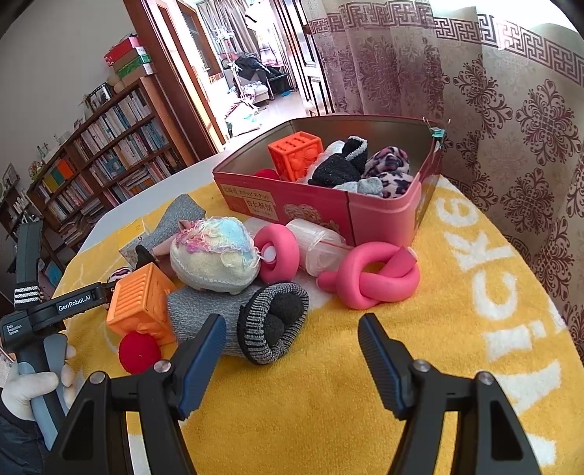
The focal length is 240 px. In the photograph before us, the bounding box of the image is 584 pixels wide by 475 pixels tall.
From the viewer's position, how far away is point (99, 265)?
0.349 metres

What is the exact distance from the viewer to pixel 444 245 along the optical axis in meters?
0.174

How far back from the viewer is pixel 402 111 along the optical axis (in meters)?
0.368

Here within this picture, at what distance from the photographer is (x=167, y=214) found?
254 millimetres

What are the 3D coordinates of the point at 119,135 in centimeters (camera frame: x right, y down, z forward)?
(-118.1, -72.8, 123.6)

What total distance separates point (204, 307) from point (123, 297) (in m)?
0.096

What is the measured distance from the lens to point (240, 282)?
0.151m

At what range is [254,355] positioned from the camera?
4.83 inches

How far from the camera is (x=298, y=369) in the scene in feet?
0.454

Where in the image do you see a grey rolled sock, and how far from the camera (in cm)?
(252,321), 12.2 cm

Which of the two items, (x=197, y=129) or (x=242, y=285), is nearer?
(x=242, y=285)

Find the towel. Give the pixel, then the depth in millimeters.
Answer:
(374, 419), 102 millimeters

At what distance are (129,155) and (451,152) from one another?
1818mm

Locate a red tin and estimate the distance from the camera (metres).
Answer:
(335, 206), 0.182 metres

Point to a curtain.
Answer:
(513,123)

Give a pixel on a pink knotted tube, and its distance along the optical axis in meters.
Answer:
(371, 278), 0.148 meters

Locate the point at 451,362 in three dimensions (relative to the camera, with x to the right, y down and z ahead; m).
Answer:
(0.098, 0.074, 0.108)

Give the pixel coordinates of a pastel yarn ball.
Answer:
(213, 258)

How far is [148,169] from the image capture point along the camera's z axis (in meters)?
1.476

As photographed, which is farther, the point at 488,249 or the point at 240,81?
the point at 240,81

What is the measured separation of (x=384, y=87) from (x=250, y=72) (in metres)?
4.481

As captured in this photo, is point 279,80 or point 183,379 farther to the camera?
point 279,80

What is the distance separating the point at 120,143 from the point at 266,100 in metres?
3.359
